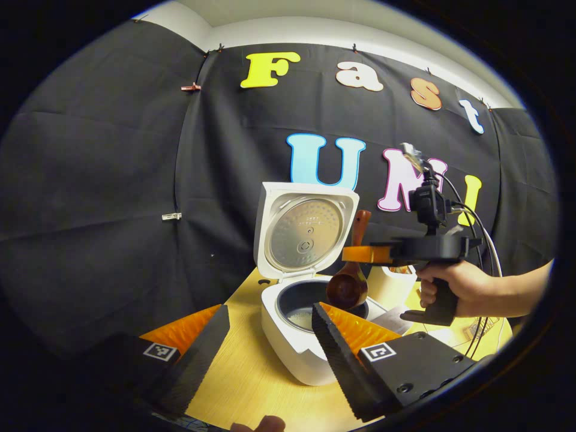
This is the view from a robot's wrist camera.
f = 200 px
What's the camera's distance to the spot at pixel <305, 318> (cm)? The depth is 42.9 centimetres.
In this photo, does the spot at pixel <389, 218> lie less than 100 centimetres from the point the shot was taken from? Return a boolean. true
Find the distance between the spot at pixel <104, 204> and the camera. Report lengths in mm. Depth: 427 millimetres.
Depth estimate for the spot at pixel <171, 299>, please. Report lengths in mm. 741 millimetres or so.
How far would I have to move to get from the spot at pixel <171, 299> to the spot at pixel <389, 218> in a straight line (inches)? 44.2 inches or so.
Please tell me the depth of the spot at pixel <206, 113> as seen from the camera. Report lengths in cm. About 73.3 centimetres.
